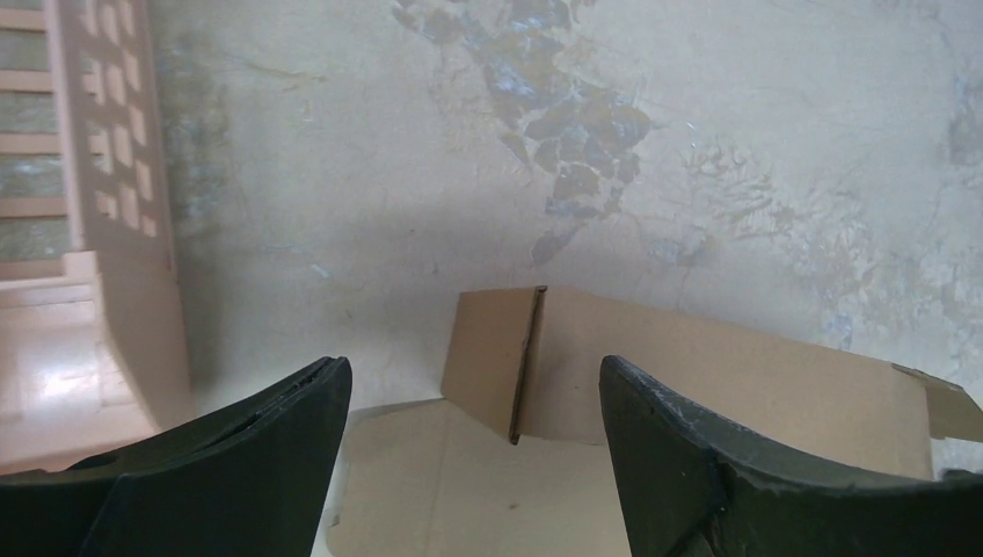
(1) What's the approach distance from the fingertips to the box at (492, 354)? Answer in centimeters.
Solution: 2.5 cm
